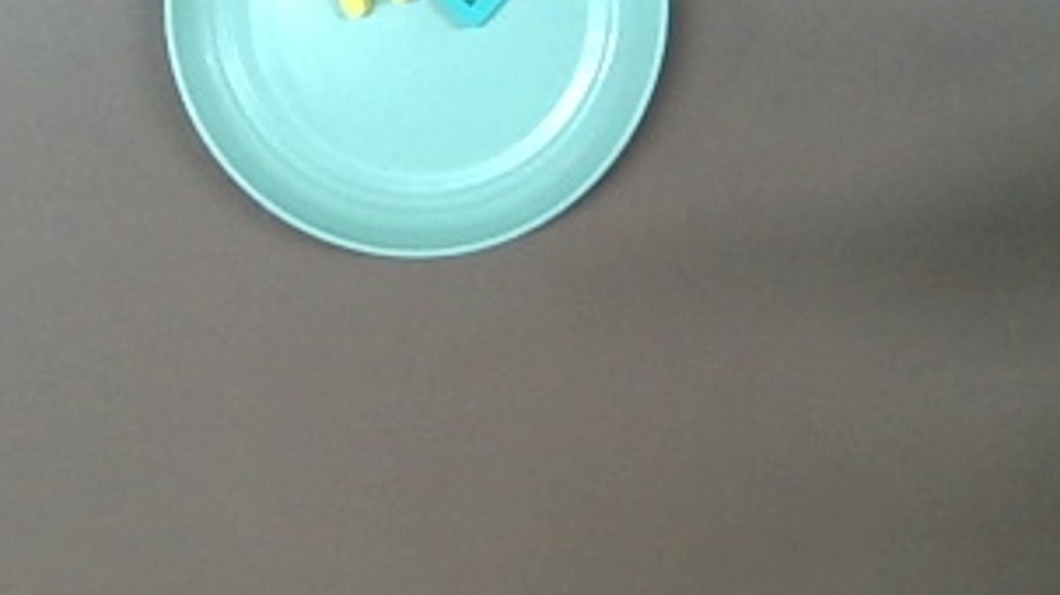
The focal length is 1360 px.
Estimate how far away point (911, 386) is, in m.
0.584
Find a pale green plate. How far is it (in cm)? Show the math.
Position in the image: (337, 148)
Edges: (166, 3), (669, 3)
Apparent span = 669 - 166 = 503 px
True span ~ 20.0 cm
Distance from the camera = focal length * true span / apparent span = 1360 * 20.0 / 503 = 54.1 cm
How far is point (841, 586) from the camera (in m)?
0.604
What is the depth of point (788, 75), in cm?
56.0
